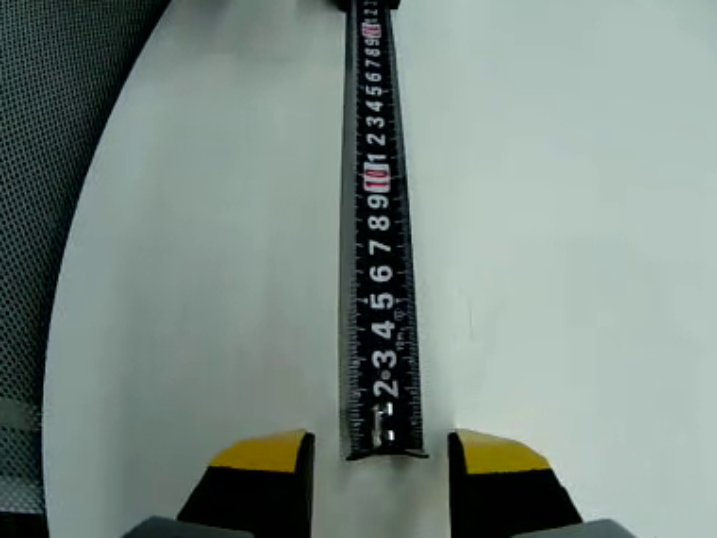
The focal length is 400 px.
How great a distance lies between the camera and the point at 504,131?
17.0 cm

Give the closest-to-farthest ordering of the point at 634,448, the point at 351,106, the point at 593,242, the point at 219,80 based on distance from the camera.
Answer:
the point at 634,448 → the point at 593,242 → the point at 351,106 → the point at 219,80

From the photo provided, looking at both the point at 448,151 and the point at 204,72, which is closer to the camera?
the point at 448,151

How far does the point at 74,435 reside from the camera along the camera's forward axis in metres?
0.136

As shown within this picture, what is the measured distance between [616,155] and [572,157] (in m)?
0.027

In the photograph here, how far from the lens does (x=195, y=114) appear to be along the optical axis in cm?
18.9

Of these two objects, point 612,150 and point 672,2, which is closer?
point 612,150

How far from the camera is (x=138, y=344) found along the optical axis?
14.9 cm

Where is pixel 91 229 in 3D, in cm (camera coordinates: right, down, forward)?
(-13.6, -1.8, 17.1)

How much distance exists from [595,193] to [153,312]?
0.200 meters

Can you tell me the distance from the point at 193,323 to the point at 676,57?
338mm

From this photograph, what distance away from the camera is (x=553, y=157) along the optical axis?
16.4 centimetres

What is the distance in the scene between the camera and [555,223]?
6.02 inches

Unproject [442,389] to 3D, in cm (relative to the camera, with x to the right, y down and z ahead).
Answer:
(2.9, 4.3, 13.6)

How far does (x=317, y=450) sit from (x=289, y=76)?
17.7cm

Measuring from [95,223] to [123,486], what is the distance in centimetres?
12.6

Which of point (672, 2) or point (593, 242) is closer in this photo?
point (593, 242)

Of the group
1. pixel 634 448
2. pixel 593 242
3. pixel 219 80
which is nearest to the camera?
pixel 634 448

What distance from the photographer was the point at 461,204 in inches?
6.26

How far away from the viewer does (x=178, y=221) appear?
0.167 m

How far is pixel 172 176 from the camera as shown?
177mm

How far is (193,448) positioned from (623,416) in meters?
0.166

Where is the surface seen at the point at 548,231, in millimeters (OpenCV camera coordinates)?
(78, -15, 152)
